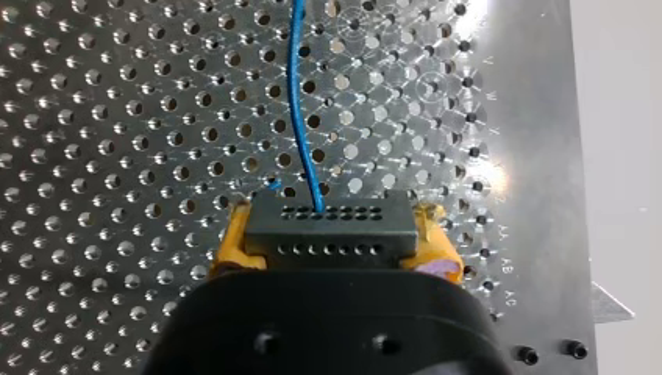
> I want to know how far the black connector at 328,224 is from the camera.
11.7 cm.
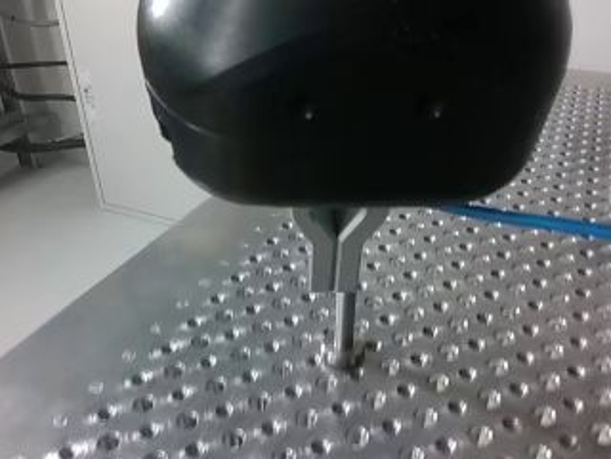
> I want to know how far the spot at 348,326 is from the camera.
23.8 cm.
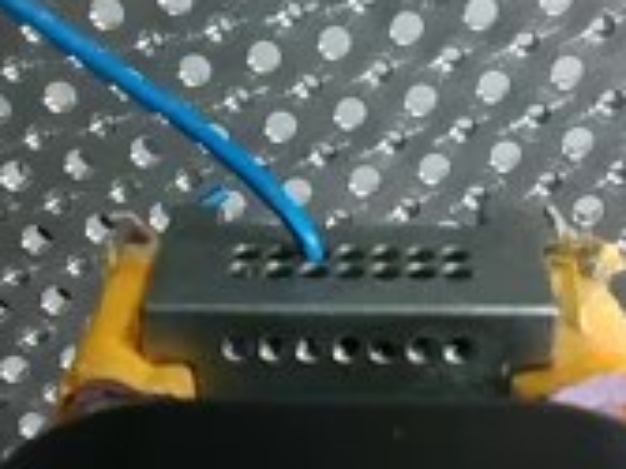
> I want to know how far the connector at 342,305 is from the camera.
11.6 cm.
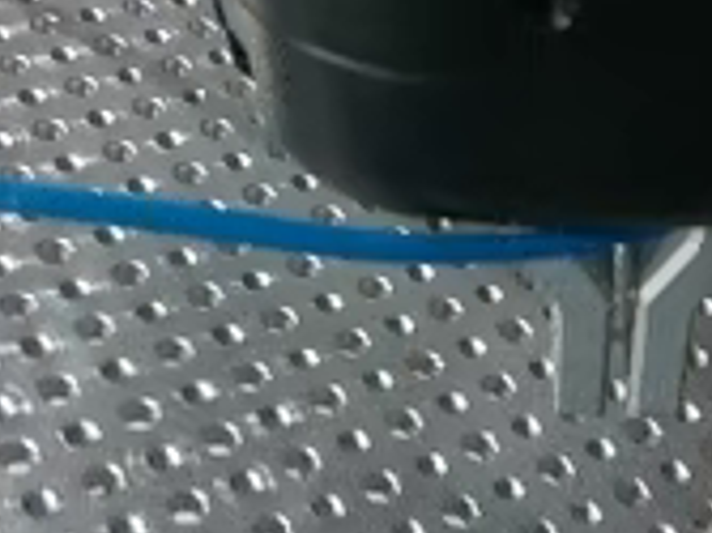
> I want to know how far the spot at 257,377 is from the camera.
33.1 cm.
